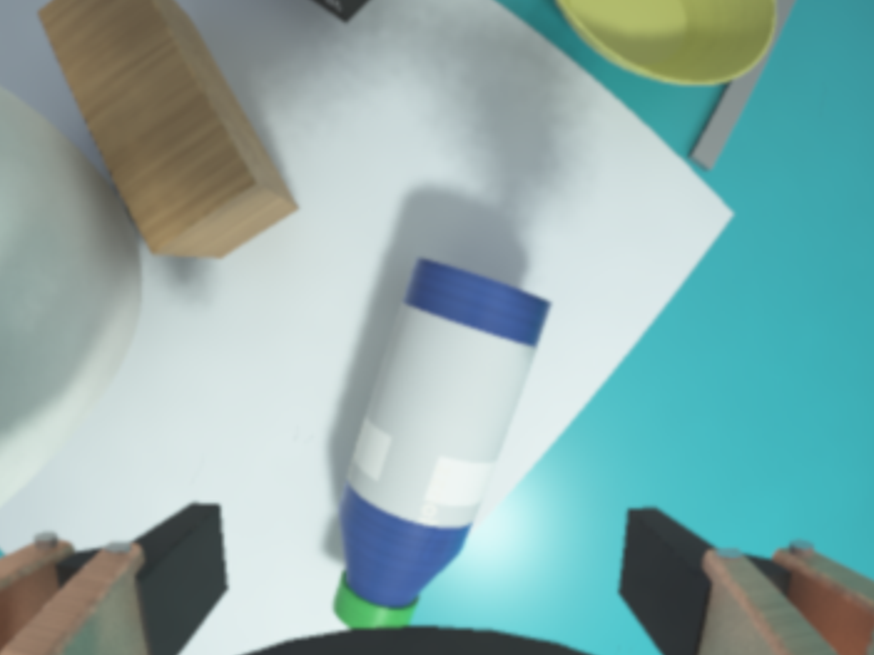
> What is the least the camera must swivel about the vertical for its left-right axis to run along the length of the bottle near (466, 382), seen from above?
72 deg.
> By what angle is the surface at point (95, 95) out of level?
0 deg.
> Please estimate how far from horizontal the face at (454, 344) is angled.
13 deg.
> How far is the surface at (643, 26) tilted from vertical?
90 deg.
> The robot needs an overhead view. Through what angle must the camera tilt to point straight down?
6 deg.
